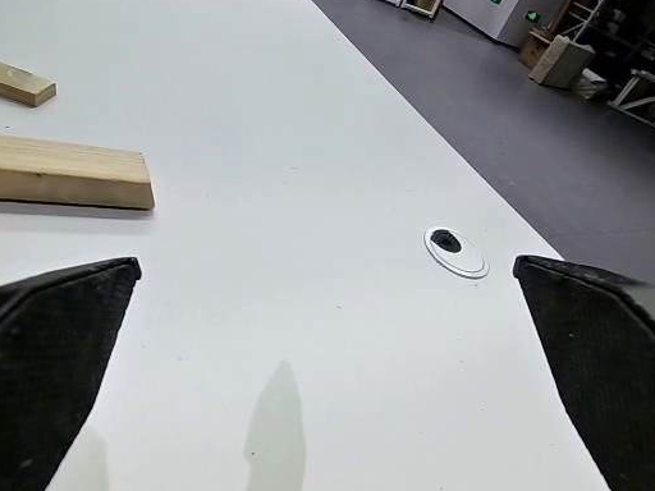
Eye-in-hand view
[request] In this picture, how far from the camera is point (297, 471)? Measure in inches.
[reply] 6.6 inches.
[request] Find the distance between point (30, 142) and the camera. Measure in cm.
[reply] 22.5 centimeters.
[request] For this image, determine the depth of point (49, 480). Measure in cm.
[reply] 6.6 centimeters.
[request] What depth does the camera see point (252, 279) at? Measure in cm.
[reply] 23.7 centimeters.
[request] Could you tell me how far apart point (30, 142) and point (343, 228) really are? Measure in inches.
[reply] 8.3 inches.
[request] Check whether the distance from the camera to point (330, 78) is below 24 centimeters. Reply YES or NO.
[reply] NO.
